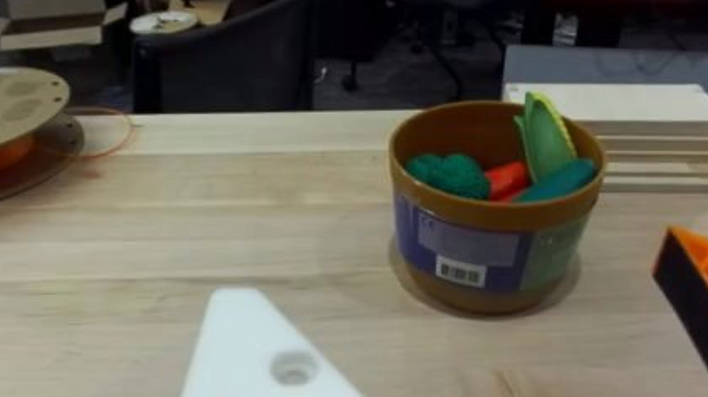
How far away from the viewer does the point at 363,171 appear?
1.848 feet

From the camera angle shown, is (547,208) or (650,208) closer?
(547,208)

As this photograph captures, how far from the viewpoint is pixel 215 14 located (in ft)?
9.833

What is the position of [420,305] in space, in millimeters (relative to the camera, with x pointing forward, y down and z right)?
(414, 74, 46)

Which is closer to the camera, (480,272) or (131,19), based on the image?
(480,272)

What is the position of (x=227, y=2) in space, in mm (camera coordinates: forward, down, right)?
(3110, -976, -629)

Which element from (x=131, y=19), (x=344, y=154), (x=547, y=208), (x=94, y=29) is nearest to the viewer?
(x=547, y=208)

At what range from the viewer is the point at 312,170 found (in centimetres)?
56.9

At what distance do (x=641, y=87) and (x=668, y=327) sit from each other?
0.865 feet

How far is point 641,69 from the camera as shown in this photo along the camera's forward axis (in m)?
1.517

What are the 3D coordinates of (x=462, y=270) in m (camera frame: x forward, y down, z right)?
(0.378, 0.045, 0.068)

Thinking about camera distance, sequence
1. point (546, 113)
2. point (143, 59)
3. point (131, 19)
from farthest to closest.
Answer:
point (131, 19) → point (143, 59) → point (546, 113)

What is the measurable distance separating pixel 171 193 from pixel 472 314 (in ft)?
0.938

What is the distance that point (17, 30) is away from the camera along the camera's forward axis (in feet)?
9.490

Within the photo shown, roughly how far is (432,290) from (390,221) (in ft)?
0.336

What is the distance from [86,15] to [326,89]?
1188 mm

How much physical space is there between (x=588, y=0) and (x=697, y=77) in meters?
0.354

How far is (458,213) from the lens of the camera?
1.157 ft

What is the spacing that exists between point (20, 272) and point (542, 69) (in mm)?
1376

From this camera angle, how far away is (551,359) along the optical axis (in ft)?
1.216

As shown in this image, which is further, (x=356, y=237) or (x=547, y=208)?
(x=356, y=237)

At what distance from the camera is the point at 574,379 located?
1.173 ft

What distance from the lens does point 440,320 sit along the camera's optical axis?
401 millimetres
